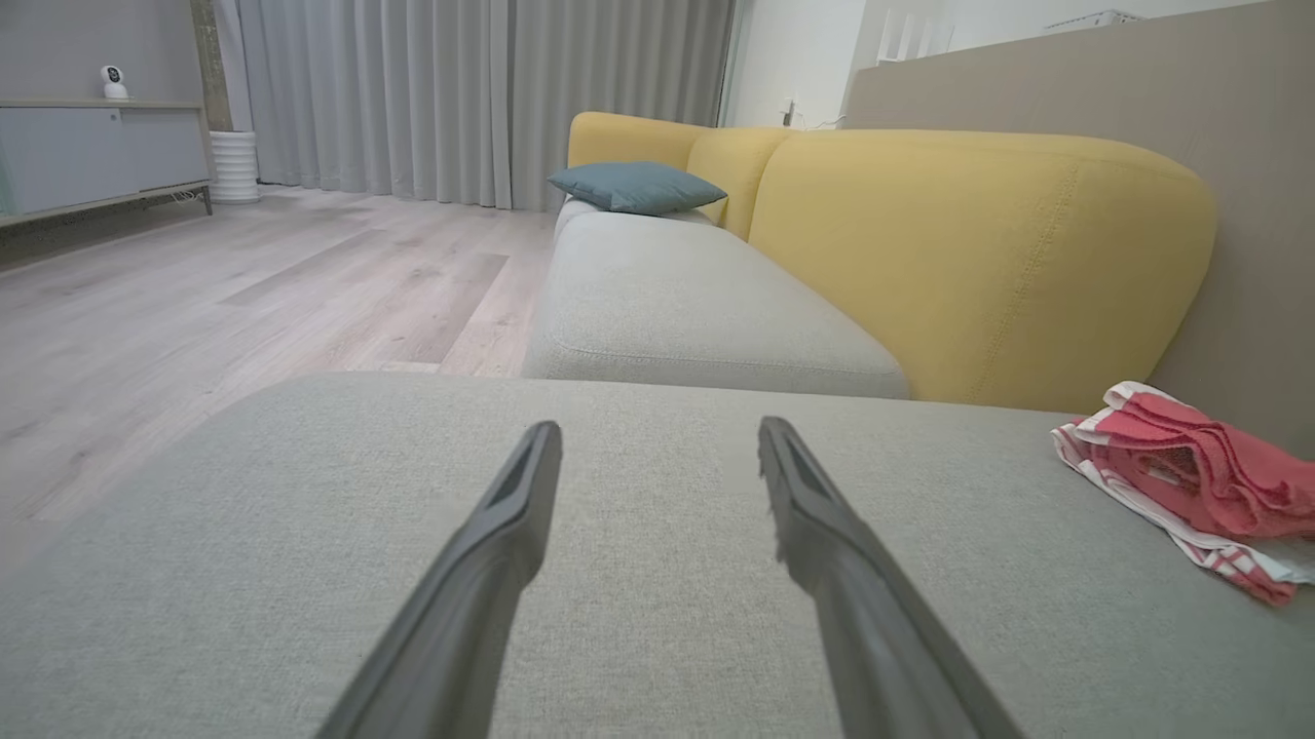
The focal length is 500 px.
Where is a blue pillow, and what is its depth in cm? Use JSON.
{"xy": [645, 188], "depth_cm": 166.6}
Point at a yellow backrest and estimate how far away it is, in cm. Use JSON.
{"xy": [1007, 247], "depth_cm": 63.9}
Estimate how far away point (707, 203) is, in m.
1.815
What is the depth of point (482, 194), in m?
3.484
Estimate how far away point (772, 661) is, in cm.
23.4
